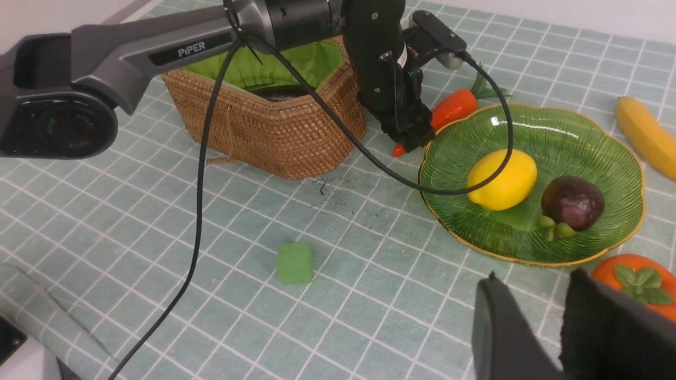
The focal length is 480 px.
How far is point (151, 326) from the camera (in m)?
0.541
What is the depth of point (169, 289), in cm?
56.8
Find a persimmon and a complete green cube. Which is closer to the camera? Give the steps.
Persimmon: at (634, 280), depth: about 45.2 cm
Complete green cube: at (294, 262), depth: about 53.5 cm
Depths: 45.2 < 53.5
Closer to the camera: persimmon
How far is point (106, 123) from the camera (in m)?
0.382
